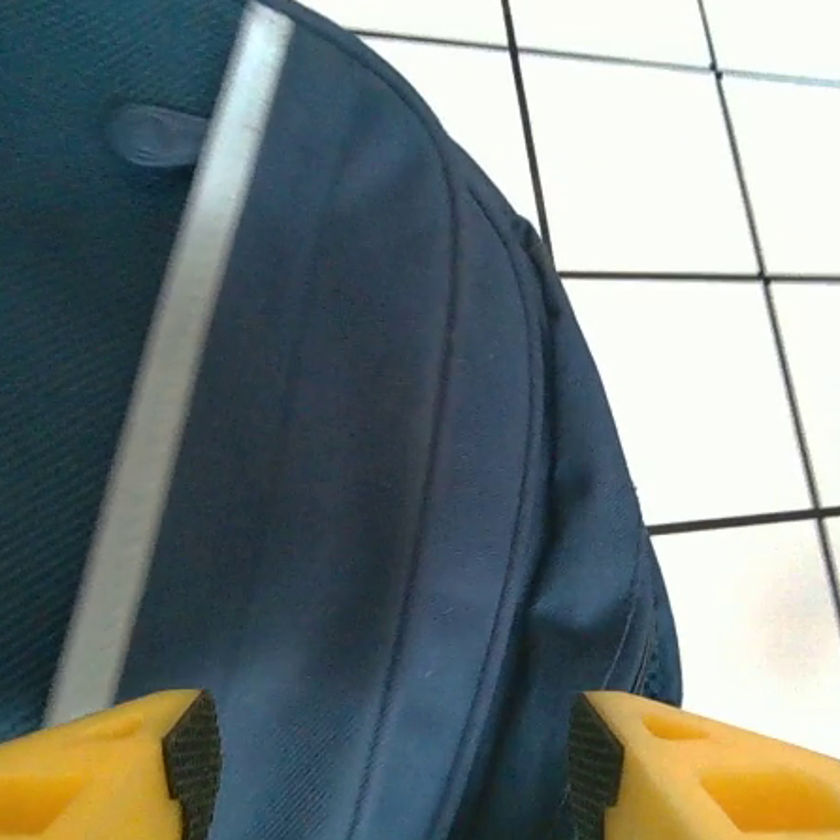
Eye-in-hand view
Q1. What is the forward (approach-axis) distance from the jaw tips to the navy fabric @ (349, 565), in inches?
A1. 2.4 in.

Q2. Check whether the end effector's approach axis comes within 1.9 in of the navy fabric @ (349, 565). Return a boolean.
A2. True

